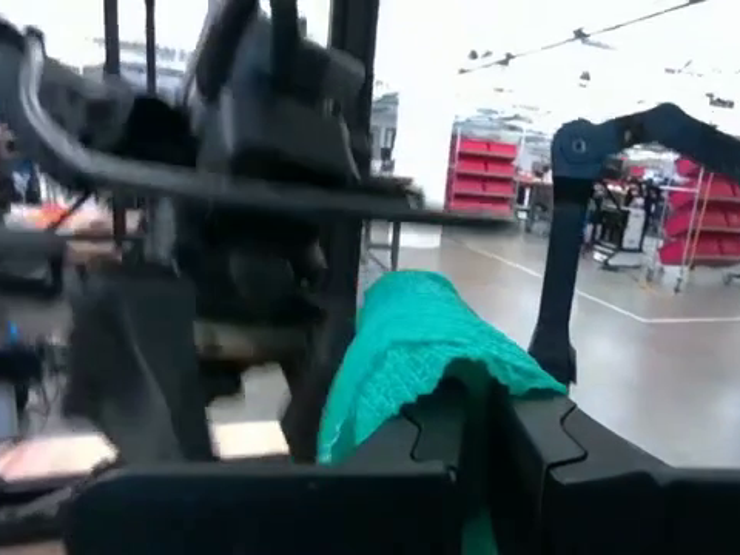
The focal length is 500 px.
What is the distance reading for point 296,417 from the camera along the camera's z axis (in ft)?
0.630

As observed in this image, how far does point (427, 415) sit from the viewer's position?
7.1 centimetres

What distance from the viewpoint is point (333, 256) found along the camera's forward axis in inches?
17.96

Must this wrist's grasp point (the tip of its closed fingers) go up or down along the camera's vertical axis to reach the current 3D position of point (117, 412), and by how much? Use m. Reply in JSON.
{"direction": "down", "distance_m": 0.021}

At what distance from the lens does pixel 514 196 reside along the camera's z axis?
5.213 metres

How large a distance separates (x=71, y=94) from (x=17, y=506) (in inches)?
16.05

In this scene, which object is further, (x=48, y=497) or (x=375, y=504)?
(x=48, y=497)

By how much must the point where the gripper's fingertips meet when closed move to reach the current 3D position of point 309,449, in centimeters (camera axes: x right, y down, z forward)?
(-4.3, 4.2, 7.4)

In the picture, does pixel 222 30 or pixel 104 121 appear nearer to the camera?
pixel 222 30

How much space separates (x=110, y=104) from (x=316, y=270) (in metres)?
0.129

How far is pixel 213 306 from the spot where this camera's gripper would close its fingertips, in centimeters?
11.6

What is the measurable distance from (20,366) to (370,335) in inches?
5.40

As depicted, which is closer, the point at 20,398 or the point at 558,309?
the point at 20,398

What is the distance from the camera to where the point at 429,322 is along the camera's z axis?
3.80 inches

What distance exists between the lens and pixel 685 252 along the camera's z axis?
4.439 metres

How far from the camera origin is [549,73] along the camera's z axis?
4.665m

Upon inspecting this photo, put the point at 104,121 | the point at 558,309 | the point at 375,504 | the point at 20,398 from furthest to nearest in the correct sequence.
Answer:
1. the point at 558,309
2. the point at 104,121
3. the point at 20,398
4. the point at 375,504

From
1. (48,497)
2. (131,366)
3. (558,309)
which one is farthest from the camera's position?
(558,309)

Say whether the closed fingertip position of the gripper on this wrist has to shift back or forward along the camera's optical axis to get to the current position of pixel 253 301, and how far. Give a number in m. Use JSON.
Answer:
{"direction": "forward", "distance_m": 0.088}

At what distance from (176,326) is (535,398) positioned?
0.121 metres

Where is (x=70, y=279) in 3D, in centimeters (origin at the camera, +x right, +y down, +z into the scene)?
(-9.2, 0.1, 16.3)

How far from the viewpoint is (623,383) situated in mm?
2726

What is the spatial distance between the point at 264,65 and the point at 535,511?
18.2 cm

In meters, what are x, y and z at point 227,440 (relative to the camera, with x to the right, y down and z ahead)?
(-0.171, 0.198, 0.623)

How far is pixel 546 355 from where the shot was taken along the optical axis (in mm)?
567

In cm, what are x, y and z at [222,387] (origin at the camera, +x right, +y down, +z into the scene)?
(-5.6, 4.3, 19.9)

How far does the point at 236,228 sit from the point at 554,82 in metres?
5.182
